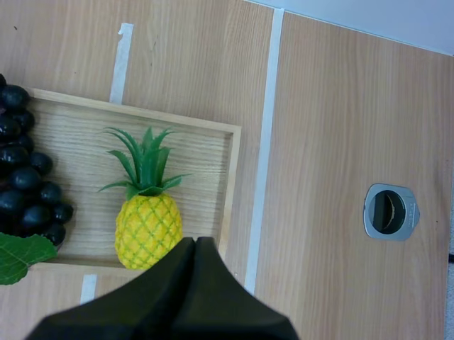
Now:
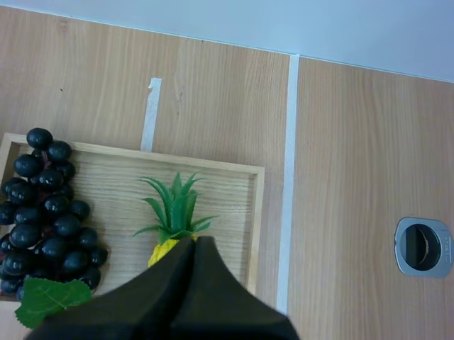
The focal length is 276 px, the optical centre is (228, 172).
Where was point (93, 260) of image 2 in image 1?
[57, 216]
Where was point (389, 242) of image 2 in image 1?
[359, 207]
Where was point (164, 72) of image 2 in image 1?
[137, 17]
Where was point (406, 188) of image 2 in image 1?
[380, 155]
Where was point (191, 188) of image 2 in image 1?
[163, 144]
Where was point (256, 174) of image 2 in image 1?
[232, 133]
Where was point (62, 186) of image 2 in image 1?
[19, 136]
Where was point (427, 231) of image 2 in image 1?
[394, 198]
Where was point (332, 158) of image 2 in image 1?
[310, 121]
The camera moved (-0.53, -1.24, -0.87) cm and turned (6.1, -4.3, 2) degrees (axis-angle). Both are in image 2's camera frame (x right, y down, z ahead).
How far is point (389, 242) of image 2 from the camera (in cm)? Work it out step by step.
Same point in image 1: (359, 207)
Lens distortion: small
With the camera's turn undone = (359, 207) rotated by (-6.1, 4.3, -2) degrees = (390, 234)
Disparity in y = 234 - 242 = -8 px, too small to triangulate
Depth by eye ≈ 32.5 cm
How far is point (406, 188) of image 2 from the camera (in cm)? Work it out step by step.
Same point in image 1: (380, 155)
Lens distortion: small
With the camera's turn undone = (380, 155) rotated by (-6.1, 4.3, -2) degrees = (408, 178)
Disparity in y = 178 - 188 = -10 px
Pixels from centre = 178 - 172 = 6 px
Depth = (focal length · move down - pixels from centre · move ahead) / disparity = (276 · (-1.24) - 6 · (-0.87)) / (-10) = (-342.24 - (-5.22)) / (-10) = -337.02 / (-10) = 33.7 cm
